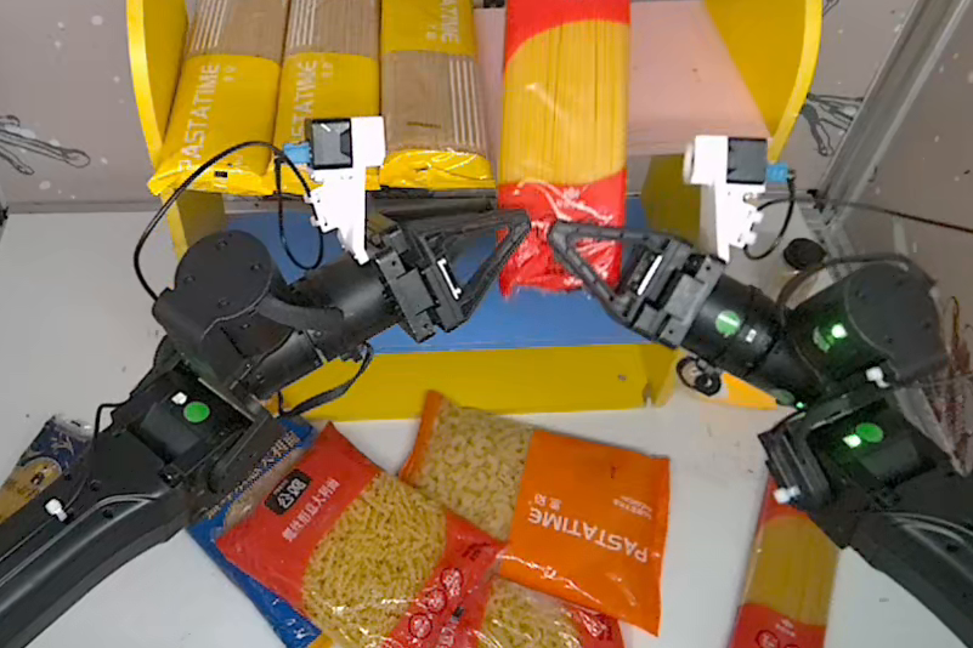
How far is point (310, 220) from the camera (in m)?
0.561
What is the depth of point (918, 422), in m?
1.065
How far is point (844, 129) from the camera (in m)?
1.189
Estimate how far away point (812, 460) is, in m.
0.546
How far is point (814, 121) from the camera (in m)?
1.188
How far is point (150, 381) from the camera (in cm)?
56.0
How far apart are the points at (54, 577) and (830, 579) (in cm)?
76.4
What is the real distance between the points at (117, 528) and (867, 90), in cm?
108.3
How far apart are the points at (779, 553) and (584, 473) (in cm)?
20.4
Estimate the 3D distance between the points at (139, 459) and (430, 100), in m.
0.375
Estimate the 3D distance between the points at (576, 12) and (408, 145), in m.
0.158
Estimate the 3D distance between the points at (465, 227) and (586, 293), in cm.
11.4
